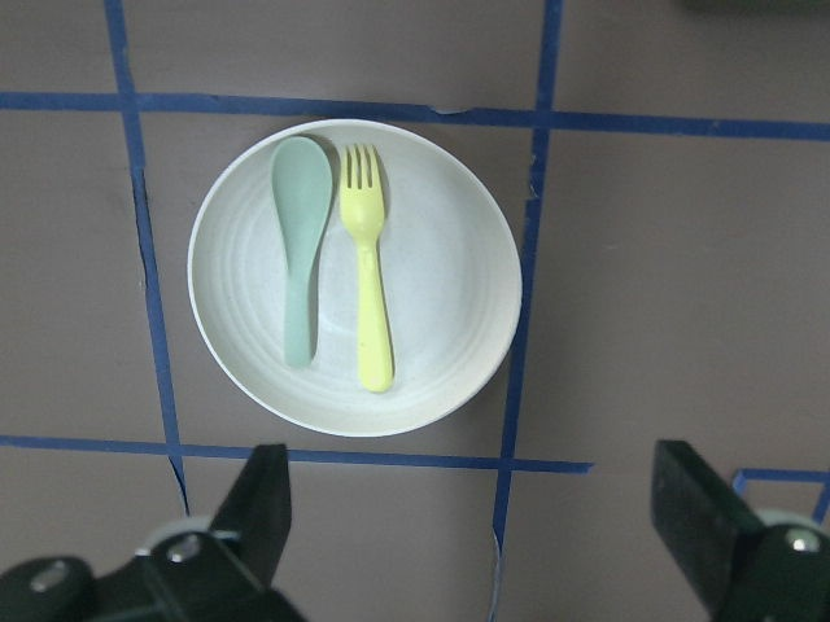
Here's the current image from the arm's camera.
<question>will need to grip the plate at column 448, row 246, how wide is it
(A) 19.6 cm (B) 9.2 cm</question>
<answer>A</answer>
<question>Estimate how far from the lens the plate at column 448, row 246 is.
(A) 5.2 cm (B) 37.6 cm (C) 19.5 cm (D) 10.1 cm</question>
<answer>B</answer>
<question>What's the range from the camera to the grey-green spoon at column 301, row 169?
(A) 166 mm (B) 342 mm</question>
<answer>B</answer>
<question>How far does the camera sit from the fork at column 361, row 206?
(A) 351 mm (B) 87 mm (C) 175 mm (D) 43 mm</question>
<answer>A</answer>
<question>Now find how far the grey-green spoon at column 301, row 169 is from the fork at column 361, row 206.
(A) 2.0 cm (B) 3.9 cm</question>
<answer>B</answer>
